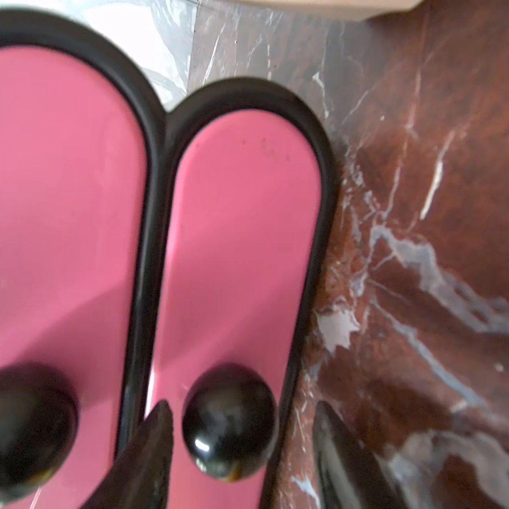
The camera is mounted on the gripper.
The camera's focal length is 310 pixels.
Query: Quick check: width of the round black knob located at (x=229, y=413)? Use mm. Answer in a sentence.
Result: Edge to edge, the round black knob located at (x=229, y=413) spans 29mm.
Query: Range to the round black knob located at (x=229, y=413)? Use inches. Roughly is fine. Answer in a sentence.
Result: The z-distance from the camera to the round black knob located at (x=229, y=413) is 3in.
